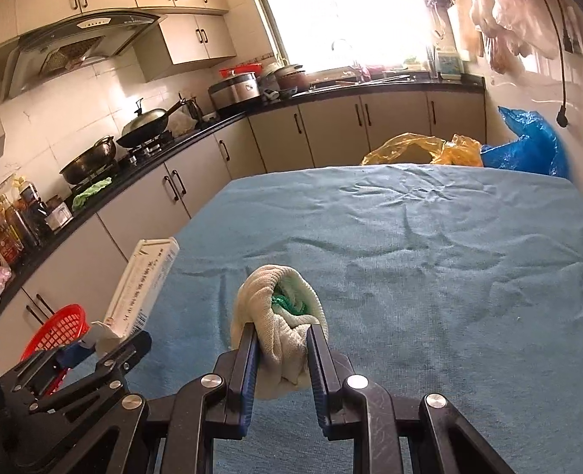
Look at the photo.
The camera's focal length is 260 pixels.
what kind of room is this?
it's a kitchen with cabinets, a dark countertop and a stove.
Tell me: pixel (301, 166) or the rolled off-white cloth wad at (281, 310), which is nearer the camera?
the rolled off-white cloth wad at (281, 310)
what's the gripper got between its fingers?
it has a bundled off-white cloth with a bit of green showing.
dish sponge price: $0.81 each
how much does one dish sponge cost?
one dish sponge costs $0.81.
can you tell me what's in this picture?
a black gripper is at a cloth-covered table in a kitchen, with a bundled off-white cloth at its fingers, pans on the stove and plastic bags at the far end of the table.
